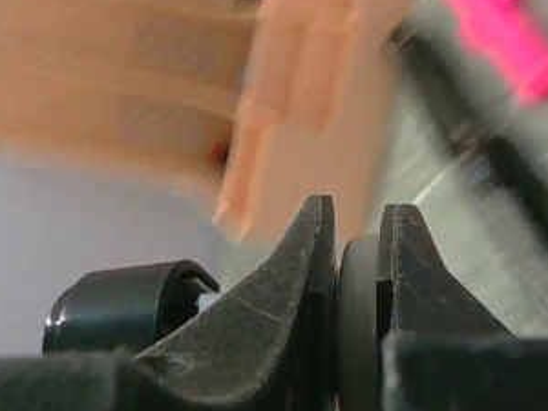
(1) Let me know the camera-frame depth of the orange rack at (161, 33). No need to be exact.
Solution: Looks like 81 centimeters.
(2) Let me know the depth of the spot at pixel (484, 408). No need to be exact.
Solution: Looks like 3 centimeters.
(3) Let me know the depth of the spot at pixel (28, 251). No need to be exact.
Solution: Looks like 86 centimeters.
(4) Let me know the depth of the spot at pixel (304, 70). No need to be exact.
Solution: Looks like 58 centimeters.
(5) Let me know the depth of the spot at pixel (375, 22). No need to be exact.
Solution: Looks like 56 centimeters.
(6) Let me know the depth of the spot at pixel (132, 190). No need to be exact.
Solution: Looks like 89 centimeters.
